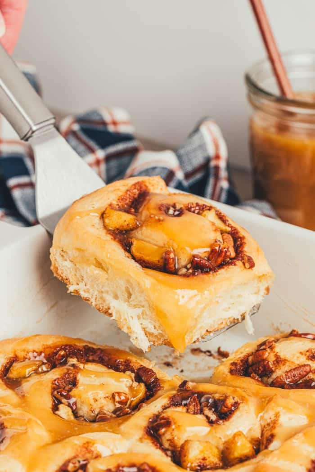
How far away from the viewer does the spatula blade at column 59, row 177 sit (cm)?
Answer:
45.1 cm
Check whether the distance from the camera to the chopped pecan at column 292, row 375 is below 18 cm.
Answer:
No
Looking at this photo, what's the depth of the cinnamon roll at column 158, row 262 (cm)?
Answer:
39.1 cm
